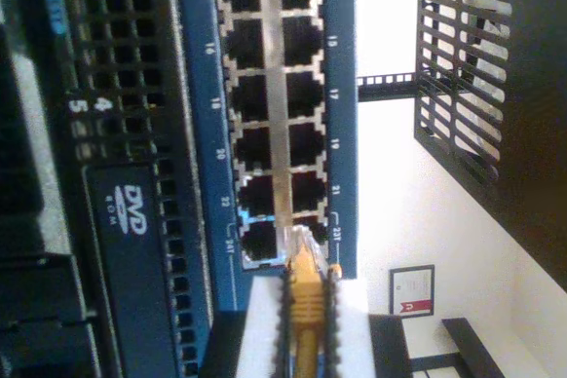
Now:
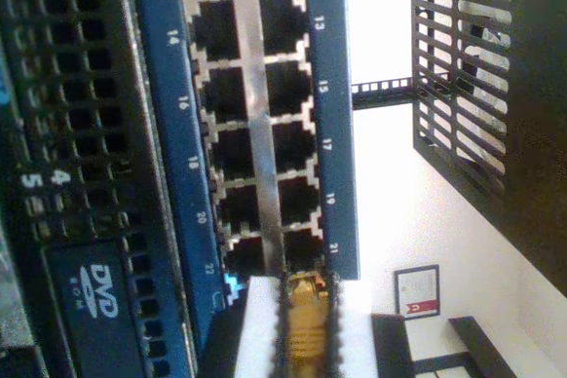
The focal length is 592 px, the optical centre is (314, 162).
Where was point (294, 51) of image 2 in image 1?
[308, 7]
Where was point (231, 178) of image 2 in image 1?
[247, 120]
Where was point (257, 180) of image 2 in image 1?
[270, 123]
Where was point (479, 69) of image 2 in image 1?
[480, 60]
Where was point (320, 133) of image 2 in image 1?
[328, 84]
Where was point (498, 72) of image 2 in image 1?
[497, 62]
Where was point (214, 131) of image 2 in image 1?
[235, 75]
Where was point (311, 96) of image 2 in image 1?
[321, 50]
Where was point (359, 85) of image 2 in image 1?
[364, 78]
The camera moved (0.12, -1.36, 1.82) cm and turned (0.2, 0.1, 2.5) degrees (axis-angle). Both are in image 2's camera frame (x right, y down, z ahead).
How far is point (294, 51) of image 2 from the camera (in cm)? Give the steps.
Match in image 1: (308, 7)
Lens distortion: small
Corrected for the turn = (308, 7) rotated by (-0.2, -0.1, -2.5) degrees = (300, 10)
Shift in y = 10 − 51 = -41 px
Pixels from centre = 10 − 162 = -152 px
Depth = (focal length × move down − pixels from centre × move ahead) ÷ shift = (592 × (-1.36) − (-152) × 1.82) ÷ (-41) = (-805.12 − (-276.64)) ÷ (-41) = -528.48 ÷ (-41) = 12.9 cm
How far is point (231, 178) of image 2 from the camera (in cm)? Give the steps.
Match in image 1: (247, 120)
Lens distortion: small
Corrected for the turn = (247, 120) rotated by (-0.2, -0.1, -2.5) degrees = (244, 125)
Shift in y = 125 − 178 = -53 px
Pixels from centre = 125 − 162 = -37 px
Depth = (focal length × move down − pixels from centre × move ahead) ÷ shift = (592 × (-1.36) − (-37) × 1.82) ÷ (-53) = (-805.12 − (-67.34)) ÷ (-53) = -737.78 ÷ (-53) = 13.9 cm
